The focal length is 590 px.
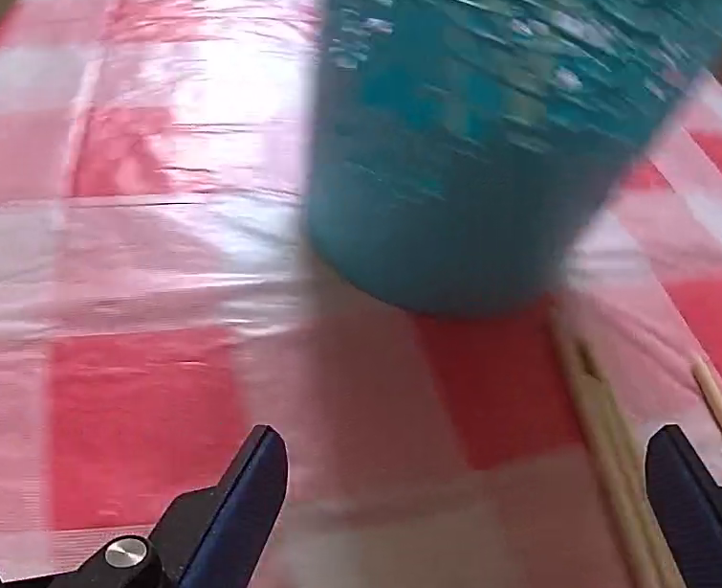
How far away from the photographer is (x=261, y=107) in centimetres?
24.4

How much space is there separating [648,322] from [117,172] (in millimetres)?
207

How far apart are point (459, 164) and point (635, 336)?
0.107 metres

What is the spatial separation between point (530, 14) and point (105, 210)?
151 mm

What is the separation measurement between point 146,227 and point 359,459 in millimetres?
103

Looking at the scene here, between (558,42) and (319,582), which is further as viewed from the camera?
(319,582)

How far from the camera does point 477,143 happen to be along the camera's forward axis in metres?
0.133

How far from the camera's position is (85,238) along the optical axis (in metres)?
0.180

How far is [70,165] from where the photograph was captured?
0.653 feet

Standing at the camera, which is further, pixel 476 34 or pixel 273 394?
pixel 273 394

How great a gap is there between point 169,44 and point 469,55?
204 mm

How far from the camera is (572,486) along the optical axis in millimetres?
155

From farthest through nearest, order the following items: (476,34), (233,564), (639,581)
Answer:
(639,581), (476,34), (233,564)

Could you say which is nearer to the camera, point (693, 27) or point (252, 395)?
point (693, 27)

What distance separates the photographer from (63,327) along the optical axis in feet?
0.517

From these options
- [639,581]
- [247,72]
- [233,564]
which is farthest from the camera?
[247,72]

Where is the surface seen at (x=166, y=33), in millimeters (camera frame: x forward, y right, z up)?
(271, -104, 130)

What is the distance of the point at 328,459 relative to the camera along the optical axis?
0.150 m

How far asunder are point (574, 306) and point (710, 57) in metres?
0.106

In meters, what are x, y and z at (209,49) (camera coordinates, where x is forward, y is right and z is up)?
(0.267, -0.078, 0.118)

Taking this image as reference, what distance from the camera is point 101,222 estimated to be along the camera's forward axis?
0.185 metres

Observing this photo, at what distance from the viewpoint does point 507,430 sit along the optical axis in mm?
164

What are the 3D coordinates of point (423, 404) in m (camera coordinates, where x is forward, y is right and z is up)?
(0.166, 0.017, -0.032)
